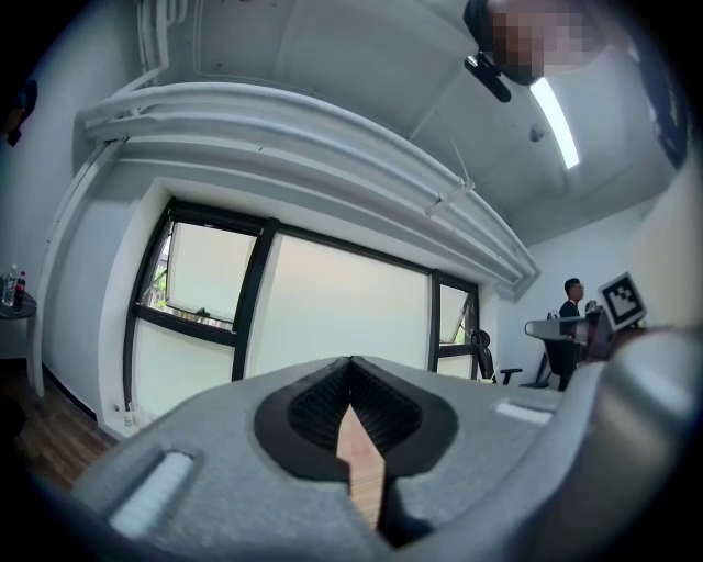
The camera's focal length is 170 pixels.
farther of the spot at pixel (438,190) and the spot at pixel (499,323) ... the spot at pixel (499,323)
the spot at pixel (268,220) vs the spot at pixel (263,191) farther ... the spot at pixel (268,220)
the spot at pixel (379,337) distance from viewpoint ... 138.0 centimetres
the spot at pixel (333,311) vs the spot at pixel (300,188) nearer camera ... the spot at pixel (300,188)
